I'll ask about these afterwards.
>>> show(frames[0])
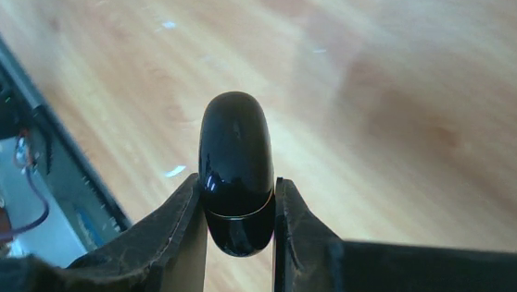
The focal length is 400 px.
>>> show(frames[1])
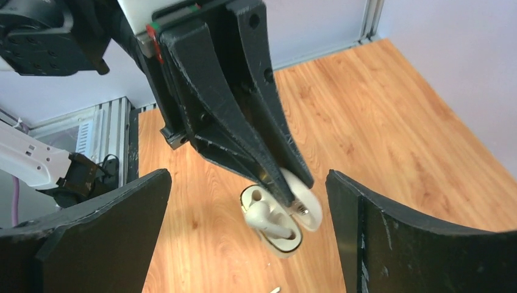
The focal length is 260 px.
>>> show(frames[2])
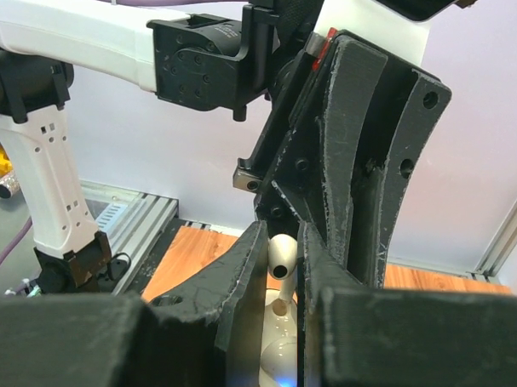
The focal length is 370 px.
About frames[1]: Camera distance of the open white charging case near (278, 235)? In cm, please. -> About 16.3cm
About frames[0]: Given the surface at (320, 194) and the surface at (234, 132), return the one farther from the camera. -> The surface at (320, 194)
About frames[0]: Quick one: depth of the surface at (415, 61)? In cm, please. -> About 14.5cm
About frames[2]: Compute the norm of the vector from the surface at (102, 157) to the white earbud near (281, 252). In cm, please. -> About 78.4cm
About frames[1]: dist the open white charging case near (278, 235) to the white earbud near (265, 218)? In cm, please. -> About 1.2cm
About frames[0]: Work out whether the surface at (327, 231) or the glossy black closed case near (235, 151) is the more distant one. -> The glossy black closed case near (235, 151)
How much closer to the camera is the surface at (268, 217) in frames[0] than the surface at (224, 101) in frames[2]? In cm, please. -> 14.4cm
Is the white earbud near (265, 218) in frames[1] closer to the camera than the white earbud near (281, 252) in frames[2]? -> Nope
